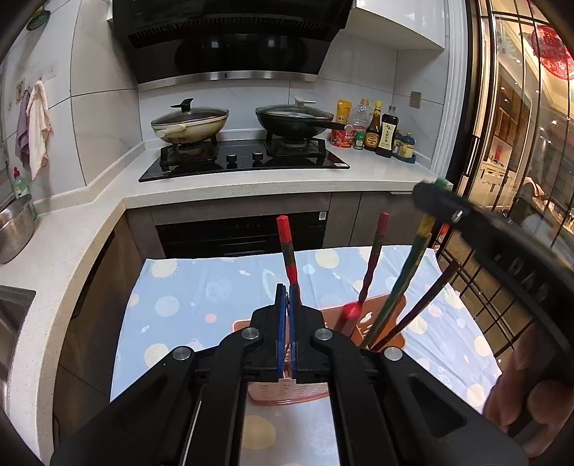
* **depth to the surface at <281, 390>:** 18.9 centimeters.
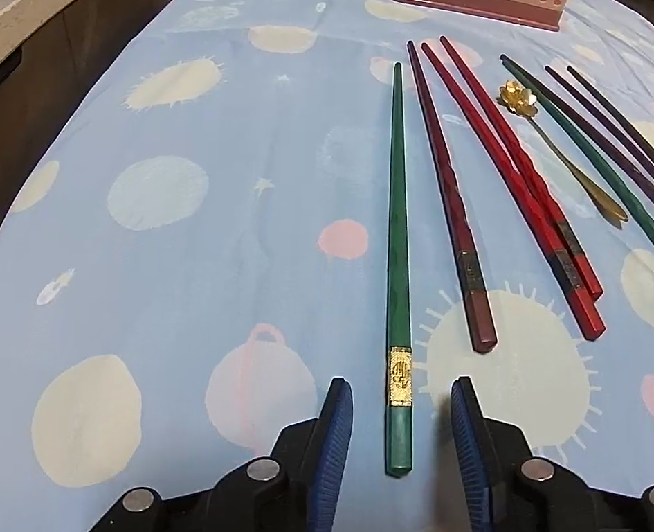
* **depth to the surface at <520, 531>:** 5.8 centimeters.
